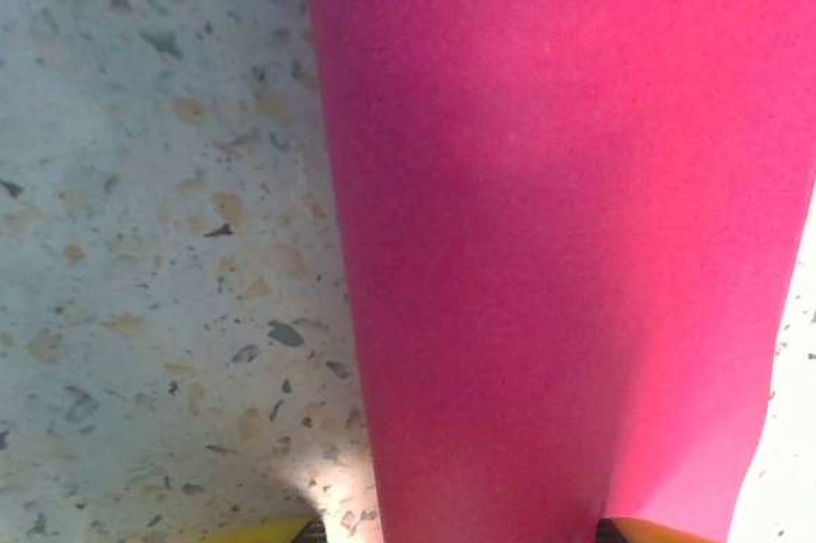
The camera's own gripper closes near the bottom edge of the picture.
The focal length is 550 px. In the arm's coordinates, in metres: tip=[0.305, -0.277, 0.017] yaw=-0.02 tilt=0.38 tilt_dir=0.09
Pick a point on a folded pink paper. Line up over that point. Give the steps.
Folded pink paper: at (564, 283)
Spot straight below the gripper: (454, 532)
Error right in the picture ≈ 0.019 m
Error up in the picture ≈ 0.042 m
Picture right, in the arm's axes = (cos(yaw), sin(yaw)) = (cos(-0.02), sin(-0.02)) = (1.000, -0.020)
Picture up, in the arm's axes = (-sin(yaw), cos(yaw)) = (0.020, 1.000)
Move = error right × picture right + error up × picture up = 0.019 × (1.000, -0.020) + 0.042 × (0.020, 1.000) = (0.020, 0.042) m
Goal = tip + move = (0.305, -0.277) + (0.020, 0.042) = (0.325, -0.235) m
Length of the move = √(0.020² + 0.042²) = 0.047 m
Lined up before the move (within 0.02 m)? 0.047 ≥ 0.02, so no
